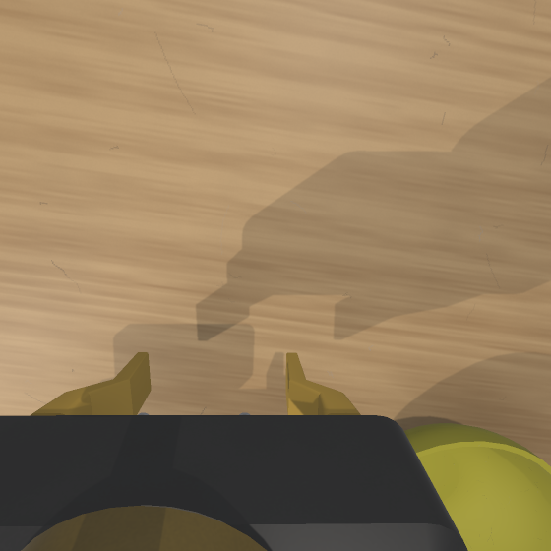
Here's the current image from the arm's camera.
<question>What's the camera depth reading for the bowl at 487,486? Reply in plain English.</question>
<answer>About 23.4 cm from the camera.</answer>
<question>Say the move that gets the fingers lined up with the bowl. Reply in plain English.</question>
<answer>About 16.4 cm right and 9.5 cm down.</answer>
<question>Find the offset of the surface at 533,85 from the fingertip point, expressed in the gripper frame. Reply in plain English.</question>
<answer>Approximately 15.7 cm right, 13.9 cm up and 2.9 cm forward.</answer>
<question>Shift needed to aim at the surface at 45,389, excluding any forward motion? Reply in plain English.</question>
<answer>Adjust 10.5 cm left and 2.5 cm down.</answer>
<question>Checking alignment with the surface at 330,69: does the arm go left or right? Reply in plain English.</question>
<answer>The surface at 330,69? right.</answer>
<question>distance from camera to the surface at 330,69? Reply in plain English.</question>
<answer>Approximately 17.7 cm.</answer>
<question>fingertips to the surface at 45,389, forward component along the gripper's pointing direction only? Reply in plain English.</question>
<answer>Roughly 2.8 cm ahead of the tips.</answer>
